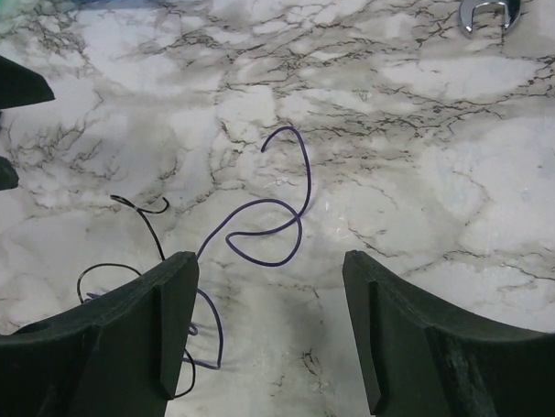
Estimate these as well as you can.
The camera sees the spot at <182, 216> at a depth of 24 centimetres.
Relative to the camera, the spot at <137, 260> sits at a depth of 24 centimetres.
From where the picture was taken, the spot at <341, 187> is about 20 centimetres away.
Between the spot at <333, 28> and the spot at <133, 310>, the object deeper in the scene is the spot at <333, 28>.
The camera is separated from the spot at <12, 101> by 20 centimetres.
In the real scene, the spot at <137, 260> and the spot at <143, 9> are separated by 20 centimetres, point to point.
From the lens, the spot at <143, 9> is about 29 centimetres away.
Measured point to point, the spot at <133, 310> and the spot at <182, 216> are 15 centimetres apart.
